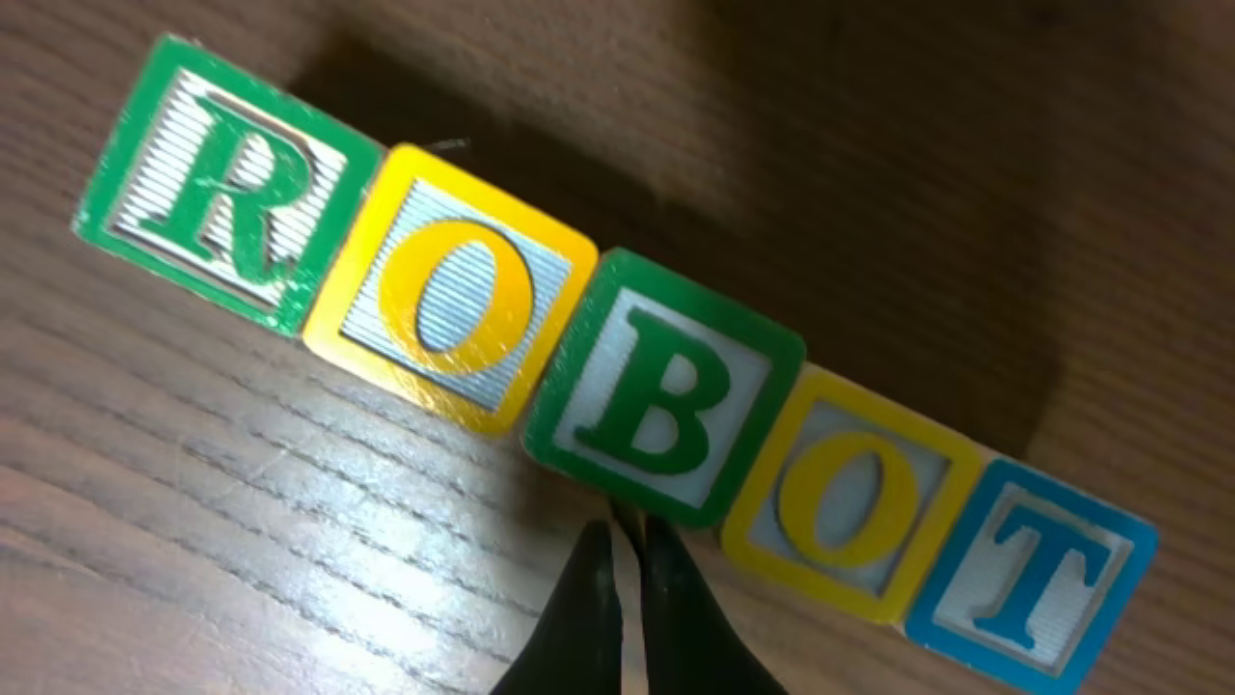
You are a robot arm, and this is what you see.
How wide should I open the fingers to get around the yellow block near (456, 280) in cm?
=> 2.9
